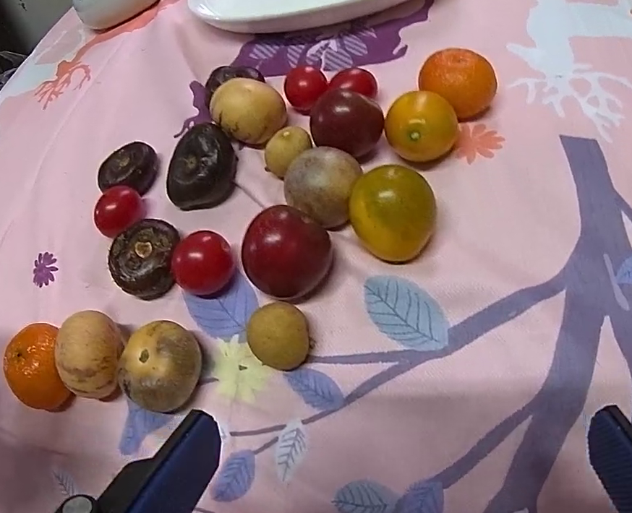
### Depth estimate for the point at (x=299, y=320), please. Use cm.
18.6 centimeters.

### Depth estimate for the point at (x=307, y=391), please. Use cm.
18.4 centimeters.

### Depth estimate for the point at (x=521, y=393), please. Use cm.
15.9 centimeters.

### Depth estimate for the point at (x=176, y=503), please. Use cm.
8.4 centimeters.

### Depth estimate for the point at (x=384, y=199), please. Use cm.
18.5 centimeters.

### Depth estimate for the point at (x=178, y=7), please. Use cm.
42.1 centimeters.

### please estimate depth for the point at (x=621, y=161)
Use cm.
20.0 centimeters.

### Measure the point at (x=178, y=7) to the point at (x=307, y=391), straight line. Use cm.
43.6 centimeters.

